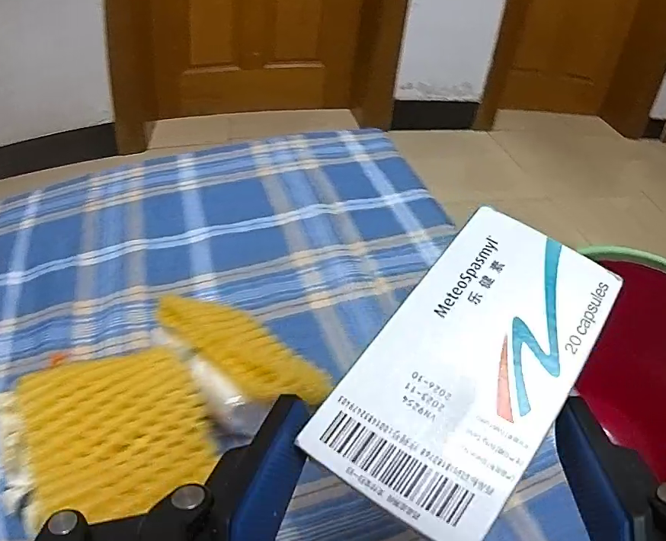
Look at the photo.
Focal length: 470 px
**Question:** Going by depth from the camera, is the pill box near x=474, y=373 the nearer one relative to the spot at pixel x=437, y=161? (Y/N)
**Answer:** Y

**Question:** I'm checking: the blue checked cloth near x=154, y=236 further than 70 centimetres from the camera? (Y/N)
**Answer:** N

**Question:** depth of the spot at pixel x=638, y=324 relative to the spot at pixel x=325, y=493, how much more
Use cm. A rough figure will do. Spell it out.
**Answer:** nineteen centimetres

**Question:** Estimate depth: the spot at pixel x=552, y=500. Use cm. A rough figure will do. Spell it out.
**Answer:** nineteen centimetres

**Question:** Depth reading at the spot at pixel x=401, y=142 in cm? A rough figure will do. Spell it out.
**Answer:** one hundred sixty-one centimetres

